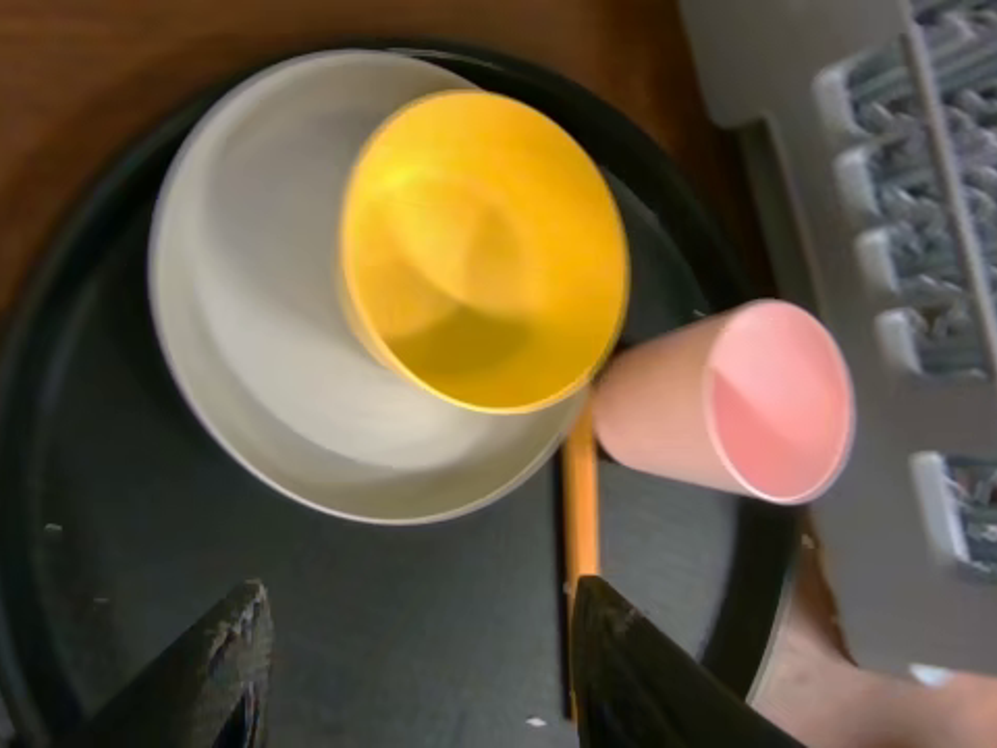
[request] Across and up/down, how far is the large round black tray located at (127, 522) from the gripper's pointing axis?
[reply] Move 106 millimeters to the left and 80 millimeters down.
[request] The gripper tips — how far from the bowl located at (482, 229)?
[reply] Approximately 228 millimeters.
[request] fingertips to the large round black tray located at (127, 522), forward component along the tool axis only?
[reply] Still 121 millimeters.
